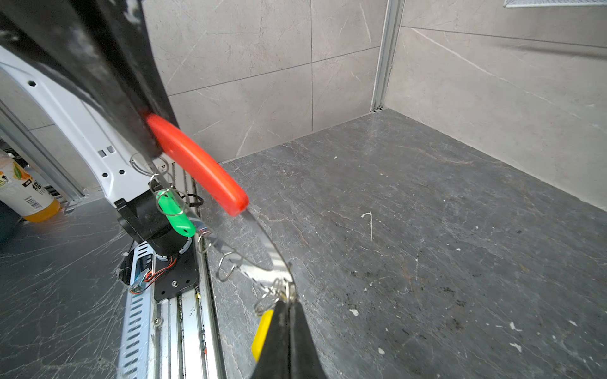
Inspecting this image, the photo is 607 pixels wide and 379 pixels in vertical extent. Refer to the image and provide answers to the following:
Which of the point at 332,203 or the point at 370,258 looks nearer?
the point at 370,258

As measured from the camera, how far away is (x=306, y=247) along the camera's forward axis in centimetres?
40.1

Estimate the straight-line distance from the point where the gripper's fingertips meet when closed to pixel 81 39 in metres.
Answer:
0.12

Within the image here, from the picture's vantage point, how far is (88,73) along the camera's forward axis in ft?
0.24

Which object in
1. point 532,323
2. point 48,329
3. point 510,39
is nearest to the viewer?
point 532,323

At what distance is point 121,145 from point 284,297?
319 mm

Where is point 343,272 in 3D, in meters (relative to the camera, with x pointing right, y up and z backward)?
(0.091, -0.132, -0.361)

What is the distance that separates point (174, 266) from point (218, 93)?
1.458 feet

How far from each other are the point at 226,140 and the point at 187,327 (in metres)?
0.50

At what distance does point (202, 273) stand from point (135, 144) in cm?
34.3

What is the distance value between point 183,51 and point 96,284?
50.6 centimetres

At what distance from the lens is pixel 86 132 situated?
26.0cm

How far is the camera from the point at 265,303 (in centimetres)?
33.5

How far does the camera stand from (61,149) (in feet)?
1.72

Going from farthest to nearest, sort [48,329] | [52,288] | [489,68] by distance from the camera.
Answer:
[489,68]
[52,288]
[48,329]

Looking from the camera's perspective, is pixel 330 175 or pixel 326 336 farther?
pixel 330 175

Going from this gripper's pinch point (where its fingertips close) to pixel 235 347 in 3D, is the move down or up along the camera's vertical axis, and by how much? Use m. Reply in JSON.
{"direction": "down", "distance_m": 0.158}

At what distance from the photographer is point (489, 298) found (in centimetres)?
31.1

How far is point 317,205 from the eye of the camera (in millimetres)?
475

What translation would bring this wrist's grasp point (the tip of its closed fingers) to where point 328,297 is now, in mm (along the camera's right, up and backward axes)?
(62, -109, -240)

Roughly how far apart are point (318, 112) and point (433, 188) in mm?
450

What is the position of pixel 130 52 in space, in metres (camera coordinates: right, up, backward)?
(-0.060, 0.049, -0.081)

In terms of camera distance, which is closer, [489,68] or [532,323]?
[532,323]

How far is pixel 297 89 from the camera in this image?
0.69m

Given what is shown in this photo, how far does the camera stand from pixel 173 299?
354 millimetres

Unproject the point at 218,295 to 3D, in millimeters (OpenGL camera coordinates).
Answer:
(-119, -165, -354)

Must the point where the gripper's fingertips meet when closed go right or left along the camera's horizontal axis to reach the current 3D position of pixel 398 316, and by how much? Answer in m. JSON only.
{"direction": "right", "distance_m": 0.158}
